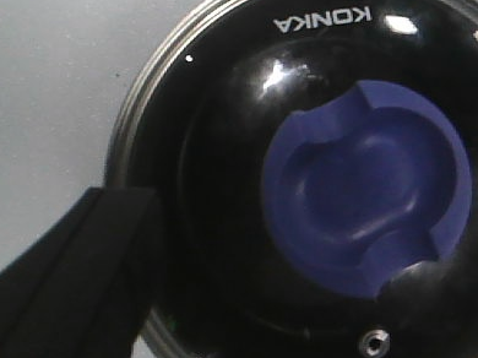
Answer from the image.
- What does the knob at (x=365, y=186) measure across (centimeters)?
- Around 6.1 centimeters.
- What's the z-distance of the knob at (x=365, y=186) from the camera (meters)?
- Around 0.177 meters.
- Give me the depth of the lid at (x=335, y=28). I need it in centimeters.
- Around 21.7 centimeters.
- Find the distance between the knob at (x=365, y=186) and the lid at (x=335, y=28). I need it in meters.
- Around 0.065 meters.
